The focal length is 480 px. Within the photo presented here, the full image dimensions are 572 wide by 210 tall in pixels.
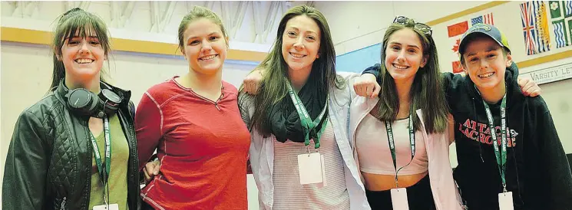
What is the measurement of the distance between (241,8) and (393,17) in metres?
1.94

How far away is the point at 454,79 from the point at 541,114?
1.78 feet

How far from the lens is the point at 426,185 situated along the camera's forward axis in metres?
2.81

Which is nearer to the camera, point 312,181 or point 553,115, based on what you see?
point 312,181

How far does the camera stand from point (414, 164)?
2777 millimetres

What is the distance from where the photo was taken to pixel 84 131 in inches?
85.2

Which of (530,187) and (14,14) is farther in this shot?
(14,14)

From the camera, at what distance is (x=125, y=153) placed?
226 centimetres

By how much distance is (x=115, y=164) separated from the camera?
2225 millimetres

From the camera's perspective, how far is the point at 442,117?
2.75m

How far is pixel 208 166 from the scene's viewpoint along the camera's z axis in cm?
242

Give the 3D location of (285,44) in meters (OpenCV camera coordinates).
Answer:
(0.00, -0.35, 2.77)

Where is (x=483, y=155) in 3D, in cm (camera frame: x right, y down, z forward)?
(112, 29, 272)

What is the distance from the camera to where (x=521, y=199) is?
264 centimetres

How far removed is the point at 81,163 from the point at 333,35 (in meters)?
5.05

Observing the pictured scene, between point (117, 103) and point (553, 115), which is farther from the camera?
point (553, 115)

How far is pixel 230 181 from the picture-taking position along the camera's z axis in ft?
8.08

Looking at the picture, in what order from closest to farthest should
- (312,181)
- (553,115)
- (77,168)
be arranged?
(77,168) < (312,181) < (553,115)

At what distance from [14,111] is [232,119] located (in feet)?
10.2

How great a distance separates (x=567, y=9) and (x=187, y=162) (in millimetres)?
3817

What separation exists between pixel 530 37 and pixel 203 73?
3501 millimetres

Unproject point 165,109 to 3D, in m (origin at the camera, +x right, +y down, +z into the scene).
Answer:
(-0.62, 0.02, 2.48)

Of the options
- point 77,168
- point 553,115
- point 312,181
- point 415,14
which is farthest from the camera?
point 415,14
